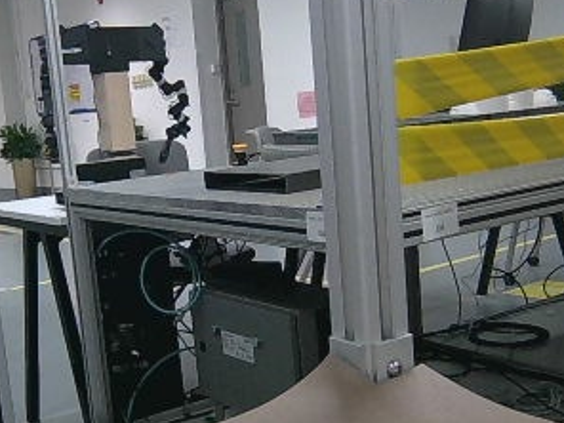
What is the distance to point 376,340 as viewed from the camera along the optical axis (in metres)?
0.464

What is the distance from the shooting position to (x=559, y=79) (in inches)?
64.30

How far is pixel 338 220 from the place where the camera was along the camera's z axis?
46.0 centimetres

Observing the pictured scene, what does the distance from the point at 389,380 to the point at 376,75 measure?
0.156 meters

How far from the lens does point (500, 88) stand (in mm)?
1537

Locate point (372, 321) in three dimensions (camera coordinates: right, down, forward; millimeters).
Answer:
(47, 57, 461)

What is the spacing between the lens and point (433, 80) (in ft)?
4.725

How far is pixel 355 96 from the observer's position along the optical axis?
1.449 ft

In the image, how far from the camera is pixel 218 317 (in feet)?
7.380

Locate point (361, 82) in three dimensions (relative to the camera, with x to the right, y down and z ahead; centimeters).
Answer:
(3.9, -6.3, 44.4)

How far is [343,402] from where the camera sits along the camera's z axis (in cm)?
43.8

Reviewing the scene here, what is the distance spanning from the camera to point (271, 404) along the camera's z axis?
1.463 feet

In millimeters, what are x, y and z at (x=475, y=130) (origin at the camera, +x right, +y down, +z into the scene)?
(321, -134, 1506)
